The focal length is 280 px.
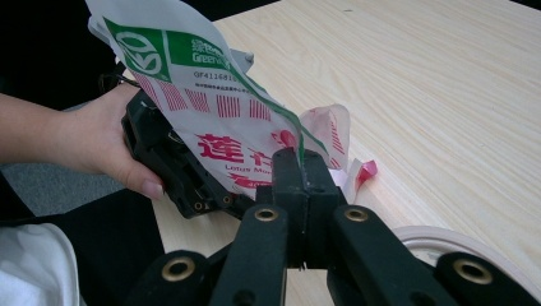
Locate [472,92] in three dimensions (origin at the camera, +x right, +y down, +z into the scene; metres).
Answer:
(0.232, -0.069, 0.315)

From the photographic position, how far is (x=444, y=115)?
29.6 centimetres

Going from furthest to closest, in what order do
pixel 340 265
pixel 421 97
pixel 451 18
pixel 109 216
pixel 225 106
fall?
1. pixel 451 18
2. pixel 109 216
3. pixel 421 97
4. pixel 225 106
5. pixel 340 265

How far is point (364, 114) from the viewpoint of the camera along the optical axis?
307 mm

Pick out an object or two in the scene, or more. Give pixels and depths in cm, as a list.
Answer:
- pink torn strip (366, 172): 25.7 cm

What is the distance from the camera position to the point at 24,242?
11.06 inches

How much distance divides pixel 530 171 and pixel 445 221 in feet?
0.327

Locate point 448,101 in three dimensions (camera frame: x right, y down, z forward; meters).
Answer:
(0.200, -0.058, 0.309)

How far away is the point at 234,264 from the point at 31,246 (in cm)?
33.2

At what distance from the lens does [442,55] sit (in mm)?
365

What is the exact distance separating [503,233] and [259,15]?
453 mm

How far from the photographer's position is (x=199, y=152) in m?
0.142

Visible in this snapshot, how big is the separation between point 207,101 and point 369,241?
0.235ft

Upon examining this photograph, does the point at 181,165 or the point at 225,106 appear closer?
the point at 225,106

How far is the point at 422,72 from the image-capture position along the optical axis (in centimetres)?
34.5

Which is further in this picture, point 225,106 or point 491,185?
point 491,185

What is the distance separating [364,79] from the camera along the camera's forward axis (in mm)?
346

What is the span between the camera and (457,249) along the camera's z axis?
0.388 ft
